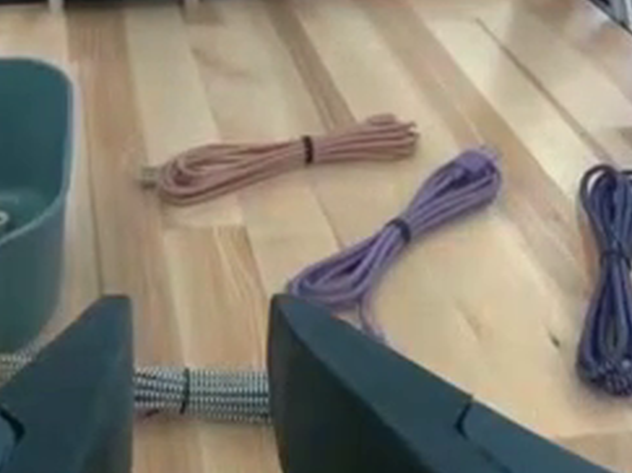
Less than 30 cm between the lens and the spot at pixel 557,230? Answer yes or no.
Answer:
No
Less than 20 cm between the lens and the spot at pixel 284,313? Answer yes or no.
Answer:
Yes
Less than 29 cm between the lens and the spot at pixel 274,276? Answer yes or no.
Answer:
No
Less than 30 cm between the lens and the spot at pixel 607,385? Answer yes or no.
Answer:
No
Less than 20 cm between the lens and the spot at pixel 490,315? Answer yes or no.
Answer:
No
Less than 40 cm between the lens and the spot at pixel 209,6? Answer yes or no.
Answer:
No
Say the depth of the spot at pixel 211,310. Measure in cm.
Answer:
40.0 cm
